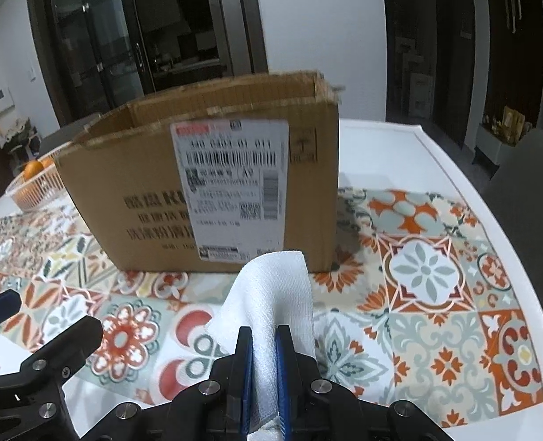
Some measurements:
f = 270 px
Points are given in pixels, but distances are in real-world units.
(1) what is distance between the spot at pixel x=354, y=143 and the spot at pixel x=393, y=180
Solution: Measured point to point, the spot at pixel x=354, y=143 and the spot at pixel x=393, y=180 are 14.1 centimeters apart.
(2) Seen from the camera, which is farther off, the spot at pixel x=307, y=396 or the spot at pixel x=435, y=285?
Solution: Of the spot at pixel x=307, y=396 and the spot at pixel x=435, y=285, the more remote from the camera is the spot at pixel x=435, y=285.
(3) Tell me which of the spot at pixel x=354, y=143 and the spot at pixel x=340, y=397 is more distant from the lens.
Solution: In terms of distance to the camera, between the spot at pixel x=354, y=143 and the spot at pixel x=340, y=397 the larger belongs to the spot at pixel x=354, y=143.
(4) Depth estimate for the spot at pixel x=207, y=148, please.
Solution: Along the camera's viewing axis, the spot at pixel x=207, y=148 is 16.8 centimeters out.
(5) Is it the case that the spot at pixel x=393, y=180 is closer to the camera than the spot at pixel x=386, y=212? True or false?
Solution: false
